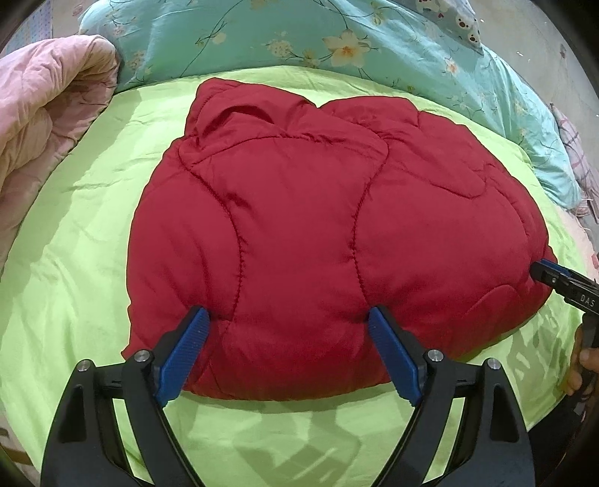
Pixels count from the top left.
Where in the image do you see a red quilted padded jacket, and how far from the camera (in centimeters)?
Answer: (299, 232), 11.2 centimetres
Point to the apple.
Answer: I can't answer that: there isn't an apple in the photo.
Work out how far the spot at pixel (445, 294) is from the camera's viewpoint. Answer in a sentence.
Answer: It's roughly 10.3 centimetres from the lens.
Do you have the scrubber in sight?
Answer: no
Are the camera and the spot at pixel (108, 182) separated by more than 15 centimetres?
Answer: yes
